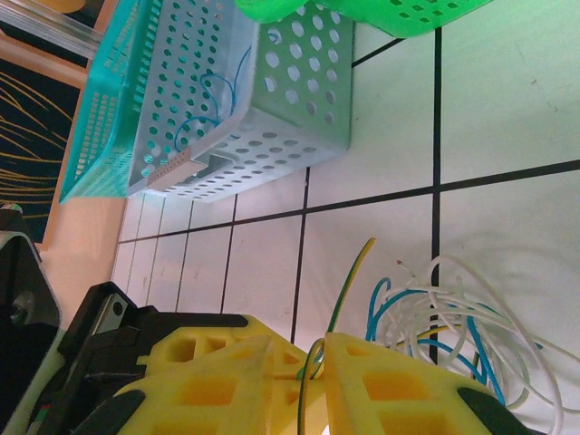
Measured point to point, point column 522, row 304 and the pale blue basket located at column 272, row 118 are 14.0 centimetres apart.
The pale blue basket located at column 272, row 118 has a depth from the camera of 18.6 centimetres.
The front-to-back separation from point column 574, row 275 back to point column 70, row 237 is 53.3 centimetres.
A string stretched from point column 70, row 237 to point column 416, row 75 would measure 67.5 centimetres.
